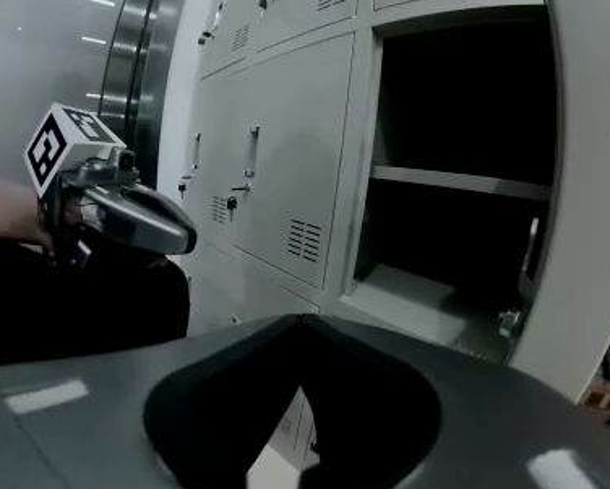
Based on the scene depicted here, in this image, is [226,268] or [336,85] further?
[226,268]

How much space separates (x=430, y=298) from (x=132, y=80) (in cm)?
106.5

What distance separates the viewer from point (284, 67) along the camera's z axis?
0.40 m

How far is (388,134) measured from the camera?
14.57 inches

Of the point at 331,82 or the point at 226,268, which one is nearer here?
the point at 331,82

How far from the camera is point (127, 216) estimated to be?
0.623ft

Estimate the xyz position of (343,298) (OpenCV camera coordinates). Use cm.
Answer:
(5.9, 8.5, 38.4)

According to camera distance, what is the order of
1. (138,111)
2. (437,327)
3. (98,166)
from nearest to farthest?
(98,166)
(437,327)
(138,111)

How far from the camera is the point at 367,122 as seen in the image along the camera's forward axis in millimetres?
316

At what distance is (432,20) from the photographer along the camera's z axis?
0.754 feet

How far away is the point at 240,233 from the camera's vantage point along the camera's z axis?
21.36 inches

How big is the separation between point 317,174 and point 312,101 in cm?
12.8

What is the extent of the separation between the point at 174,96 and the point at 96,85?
30.2cm

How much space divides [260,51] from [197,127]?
0.33 m

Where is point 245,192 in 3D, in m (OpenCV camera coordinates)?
(-0.130, -0.111, 0.515)

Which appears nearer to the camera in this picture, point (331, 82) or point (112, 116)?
point (331, 82)

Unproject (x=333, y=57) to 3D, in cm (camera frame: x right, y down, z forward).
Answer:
(4.7, -30.2, 32.7)

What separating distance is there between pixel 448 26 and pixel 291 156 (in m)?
0.33

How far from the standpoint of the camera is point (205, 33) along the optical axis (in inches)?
21.81

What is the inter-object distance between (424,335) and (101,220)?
15.20 inches

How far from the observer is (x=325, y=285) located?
399mm

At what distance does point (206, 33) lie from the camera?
557mm

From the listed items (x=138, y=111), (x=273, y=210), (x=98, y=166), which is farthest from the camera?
(x=138, y=111)
